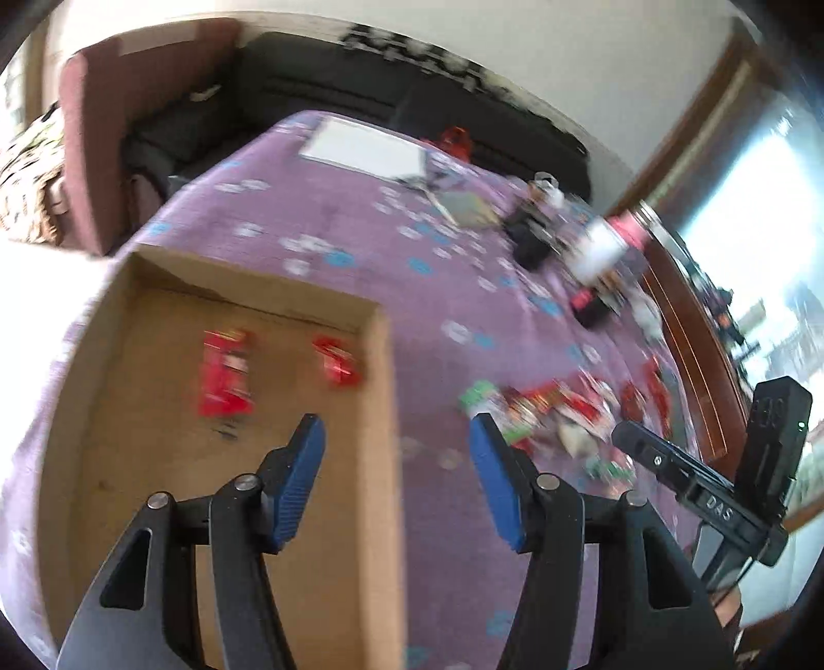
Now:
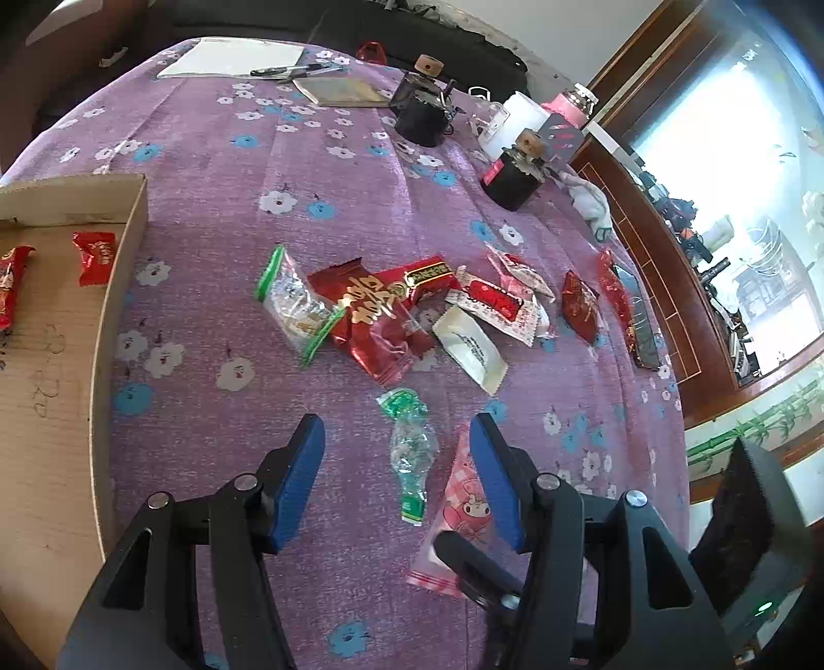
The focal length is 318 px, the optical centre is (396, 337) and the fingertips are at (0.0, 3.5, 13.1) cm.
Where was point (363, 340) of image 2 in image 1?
[527, 443]
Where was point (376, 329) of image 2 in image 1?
[531, 435]
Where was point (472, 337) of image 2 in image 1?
[575, 438]
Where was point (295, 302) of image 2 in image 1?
[496, 420]
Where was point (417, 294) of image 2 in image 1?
[547, 409]
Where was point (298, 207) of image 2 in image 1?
[471, 338]
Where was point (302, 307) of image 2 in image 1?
[505, 425]
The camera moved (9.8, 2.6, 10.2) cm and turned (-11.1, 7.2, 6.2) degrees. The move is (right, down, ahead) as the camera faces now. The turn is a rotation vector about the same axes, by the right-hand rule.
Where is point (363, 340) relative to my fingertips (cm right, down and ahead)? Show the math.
In image 1: (527, 443)
Lens distortion: too large to triangulate
Depth by eye: about 15.9 cm
Right of the camera = (x - centre x) * depth / focal length = (363 - 396) * 15.9 / 318 = -1.7 cm
Down from the camera = (y - centre y) * depth / focal length = (340 - 337) * 15.9 / 318 = 0.2 cm
From the fingertips = (right, down, depth) - fingertips = (-1.7, 0.2, 15.9) - (0.0, 3.5, 13.1) = (-1.7, -3.3, 2.8) cm
Between the fingers? no
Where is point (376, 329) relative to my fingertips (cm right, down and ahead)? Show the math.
In image 1: (531, 435)
Lens distortion: too large to triangulate
Depth by eye: about 16.3 cm
Right of the camera = (x - centre x) * depth / focal length = (376 - 396) * 16.3 / 318 = -1.0 cm
Down from the camera = (y - centre y) * depth / focal length = (329 - 337) * 16.3 / 318 = -0.4 cm
From the fingertips = (right, down, depth) - fingertips = (-1.0, -0.4, 16.3) - (0.0, 3.5, 13.1) = (-1.0, -3.9, 3.2) cm
Between the fingers? no
